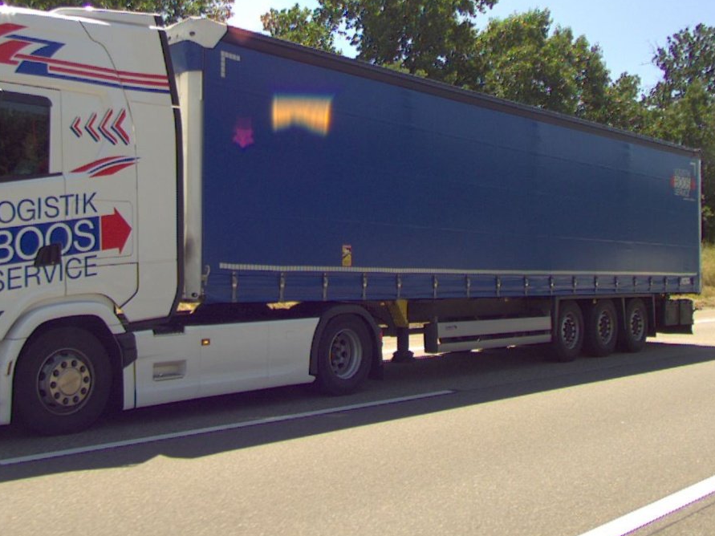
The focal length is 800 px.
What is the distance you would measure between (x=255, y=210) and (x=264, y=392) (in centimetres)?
223

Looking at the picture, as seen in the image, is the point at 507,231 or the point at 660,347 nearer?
the point at 507,231

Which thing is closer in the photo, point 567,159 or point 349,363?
point 349,363

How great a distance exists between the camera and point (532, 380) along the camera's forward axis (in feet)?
36.2

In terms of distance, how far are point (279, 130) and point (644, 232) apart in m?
9.38

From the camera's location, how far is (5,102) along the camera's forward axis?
6532 millimetres

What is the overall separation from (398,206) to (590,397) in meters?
3.15

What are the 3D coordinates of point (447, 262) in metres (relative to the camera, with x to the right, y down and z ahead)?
(1.19, -0.06, 11.18)

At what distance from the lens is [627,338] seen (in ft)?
52.2

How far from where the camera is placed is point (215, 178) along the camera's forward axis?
26.6 ft

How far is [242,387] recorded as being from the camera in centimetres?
841

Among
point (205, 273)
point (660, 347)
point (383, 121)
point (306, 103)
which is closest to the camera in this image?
point (205, 273)

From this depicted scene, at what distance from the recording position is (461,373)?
38.6ft

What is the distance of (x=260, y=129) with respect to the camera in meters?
8.59

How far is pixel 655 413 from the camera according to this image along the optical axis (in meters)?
8.76

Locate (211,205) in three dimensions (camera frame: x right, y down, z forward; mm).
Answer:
(-1505, -612, 8061)

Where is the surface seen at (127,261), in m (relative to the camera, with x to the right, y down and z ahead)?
(-2.19, -0.06, 7.40)

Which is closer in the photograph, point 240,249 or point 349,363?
point 240,249

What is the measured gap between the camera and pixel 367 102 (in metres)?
9.98

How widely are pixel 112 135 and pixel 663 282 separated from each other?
12.4m

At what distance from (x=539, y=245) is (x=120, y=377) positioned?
7.75 m

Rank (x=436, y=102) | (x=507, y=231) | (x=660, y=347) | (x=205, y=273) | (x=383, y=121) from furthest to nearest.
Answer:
1. (x=660, y=347)
2. (x=507, y=231)
3. (x=436, y=102)
4. (x=383, y=121)
5. (x=205, y=273)

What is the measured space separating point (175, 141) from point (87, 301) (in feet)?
5.95
